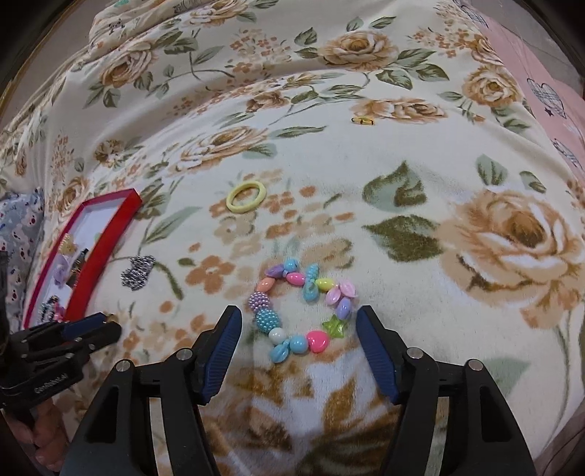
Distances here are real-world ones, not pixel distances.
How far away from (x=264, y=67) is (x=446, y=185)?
0.471 metres

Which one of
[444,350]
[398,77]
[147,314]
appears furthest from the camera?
[398,77]

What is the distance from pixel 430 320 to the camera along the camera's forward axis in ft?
0.333

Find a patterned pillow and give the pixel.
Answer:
[18,234]

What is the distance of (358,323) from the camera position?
10.8 cm

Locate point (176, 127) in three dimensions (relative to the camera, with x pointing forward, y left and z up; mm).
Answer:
(401, 272, 281)

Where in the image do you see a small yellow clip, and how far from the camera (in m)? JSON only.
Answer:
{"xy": [363, 120], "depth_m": 0.253}

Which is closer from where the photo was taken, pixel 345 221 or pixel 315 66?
pixel 345 221

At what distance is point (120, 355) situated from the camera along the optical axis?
12.8cm

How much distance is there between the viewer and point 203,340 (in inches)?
3.38

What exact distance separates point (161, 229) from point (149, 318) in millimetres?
112

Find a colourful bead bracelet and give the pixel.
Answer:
(302, 308)

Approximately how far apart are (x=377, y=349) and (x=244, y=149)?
26.8cm

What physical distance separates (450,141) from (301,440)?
0.308 meters

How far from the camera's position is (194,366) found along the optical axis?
0.232 ft

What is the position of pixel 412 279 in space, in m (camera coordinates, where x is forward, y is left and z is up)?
(0.119, -0.068, -0.016)

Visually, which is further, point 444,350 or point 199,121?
point 199,121

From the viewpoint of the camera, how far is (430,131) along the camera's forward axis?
21.7cm

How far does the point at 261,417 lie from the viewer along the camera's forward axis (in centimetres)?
8.7

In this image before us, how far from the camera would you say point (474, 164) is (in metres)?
0.167
